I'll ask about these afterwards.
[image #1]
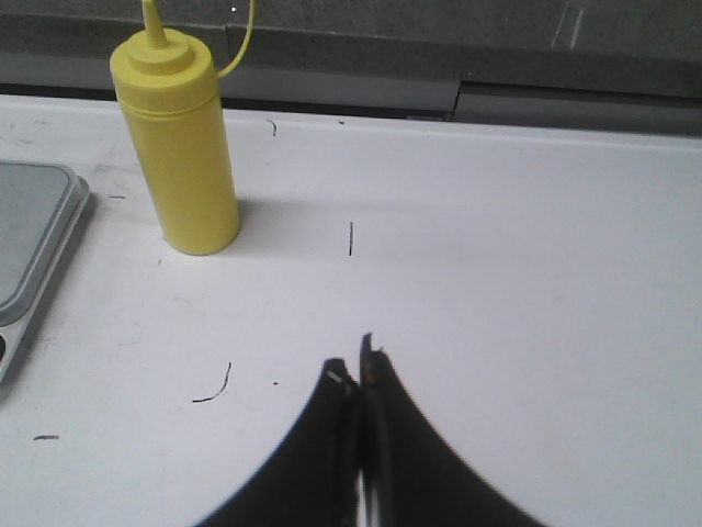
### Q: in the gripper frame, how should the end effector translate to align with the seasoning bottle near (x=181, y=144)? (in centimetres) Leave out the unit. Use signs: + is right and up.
-11.1, +1.3

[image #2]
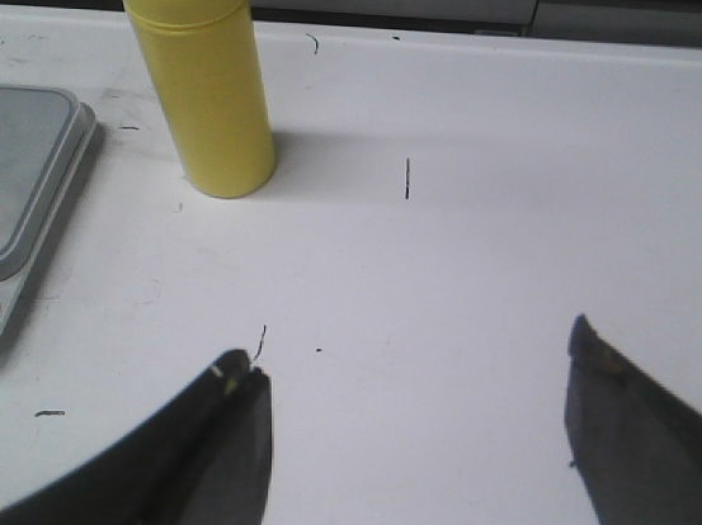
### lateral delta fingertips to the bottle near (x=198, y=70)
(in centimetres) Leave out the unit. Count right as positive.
-11.3

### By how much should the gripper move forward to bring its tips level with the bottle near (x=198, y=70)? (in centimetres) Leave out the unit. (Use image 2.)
24.2

